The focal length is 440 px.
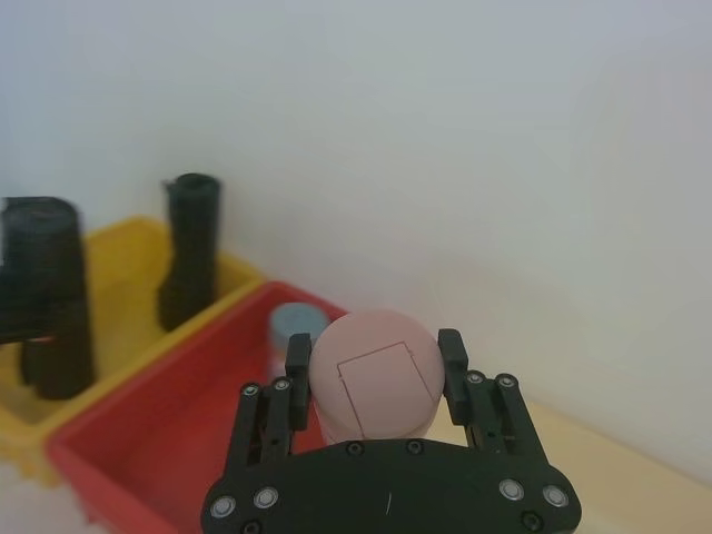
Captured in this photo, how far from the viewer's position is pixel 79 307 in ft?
1.06

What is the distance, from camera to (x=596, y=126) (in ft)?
0.93

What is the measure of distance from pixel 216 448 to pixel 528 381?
266 mm

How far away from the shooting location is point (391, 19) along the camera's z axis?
0.31m

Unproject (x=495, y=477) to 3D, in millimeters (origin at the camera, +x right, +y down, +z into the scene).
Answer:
(33, 51, 104)

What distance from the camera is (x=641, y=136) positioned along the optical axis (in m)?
0.27

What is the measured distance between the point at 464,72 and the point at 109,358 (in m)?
0.39

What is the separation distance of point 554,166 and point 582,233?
0.05 metres

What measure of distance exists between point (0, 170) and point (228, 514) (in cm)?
74.8

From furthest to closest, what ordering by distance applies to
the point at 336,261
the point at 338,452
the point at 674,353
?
1. the point at 336,261
2. the point at 674,353
3. the point at 338,452

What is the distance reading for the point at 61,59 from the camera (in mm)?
481

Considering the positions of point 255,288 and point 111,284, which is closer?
point 255,288

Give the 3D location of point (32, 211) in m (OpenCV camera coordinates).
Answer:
(-0.215, -0.036, 0.286)

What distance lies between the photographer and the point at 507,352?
0.38m

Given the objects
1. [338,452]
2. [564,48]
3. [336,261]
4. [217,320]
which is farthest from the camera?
[336,261]

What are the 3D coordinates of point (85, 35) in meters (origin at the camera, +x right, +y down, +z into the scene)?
(-0.284, -0.242, 0.451)

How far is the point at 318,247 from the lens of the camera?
1.391 feet

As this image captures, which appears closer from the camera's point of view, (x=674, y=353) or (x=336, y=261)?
(x=674, y=353)

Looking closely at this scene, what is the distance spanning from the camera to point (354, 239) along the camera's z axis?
0.40 metres

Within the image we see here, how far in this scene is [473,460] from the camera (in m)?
0.11

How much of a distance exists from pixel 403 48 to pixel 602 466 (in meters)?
0.36

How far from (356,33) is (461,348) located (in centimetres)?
26.8

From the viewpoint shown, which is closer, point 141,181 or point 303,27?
point 303,27
